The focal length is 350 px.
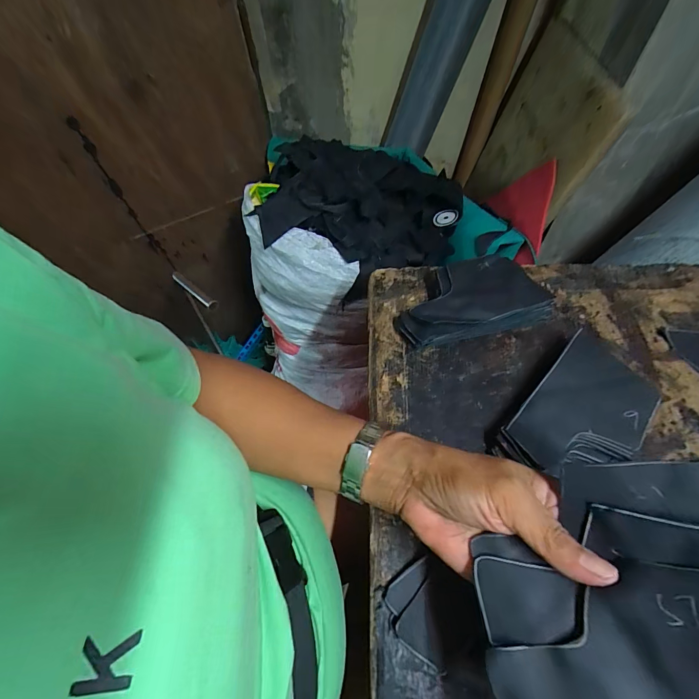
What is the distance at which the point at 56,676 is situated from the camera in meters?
0.103

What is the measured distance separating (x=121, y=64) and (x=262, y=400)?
659 mm

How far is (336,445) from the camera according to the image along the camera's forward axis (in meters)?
0.251

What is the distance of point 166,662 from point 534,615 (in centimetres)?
17.2

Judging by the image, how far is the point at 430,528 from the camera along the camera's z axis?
215 millimetres

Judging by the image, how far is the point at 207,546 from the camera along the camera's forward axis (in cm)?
14.2

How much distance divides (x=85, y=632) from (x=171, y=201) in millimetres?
840

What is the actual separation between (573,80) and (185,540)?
69.9 centimetres

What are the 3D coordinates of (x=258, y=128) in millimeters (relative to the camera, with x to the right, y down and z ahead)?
(-199, -485, 767)

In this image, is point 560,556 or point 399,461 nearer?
point 560,556

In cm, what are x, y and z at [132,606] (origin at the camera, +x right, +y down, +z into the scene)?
(-7.3, 8.6, 11.7)

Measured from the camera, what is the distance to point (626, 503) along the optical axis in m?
0.176

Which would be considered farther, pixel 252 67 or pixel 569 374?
pixel 252 67

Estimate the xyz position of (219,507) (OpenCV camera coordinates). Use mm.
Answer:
(-58, 70, 155)

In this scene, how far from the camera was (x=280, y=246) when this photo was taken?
0.535m

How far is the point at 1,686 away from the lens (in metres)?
0.098

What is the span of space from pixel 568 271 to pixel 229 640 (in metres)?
0.437

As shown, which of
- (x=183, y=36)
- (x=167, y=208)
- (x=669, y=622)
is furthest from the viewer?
(x=167, y=208)

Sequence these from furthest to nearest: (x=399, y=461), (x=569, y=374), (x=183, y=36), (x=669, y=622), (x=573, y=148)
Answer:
(x=183, y=36) > (x=573, y=148) > (x=569, y=374) > (x=399, y=461) > (x=669, y=622)

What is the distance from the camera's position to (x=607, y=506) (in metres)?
0.179

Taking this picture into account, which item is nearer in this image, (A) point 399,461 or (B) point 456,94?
(A) point 399,461

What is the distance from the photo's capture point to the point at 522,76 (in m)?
0.640

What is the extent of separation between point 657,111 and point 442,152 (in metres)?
0.420
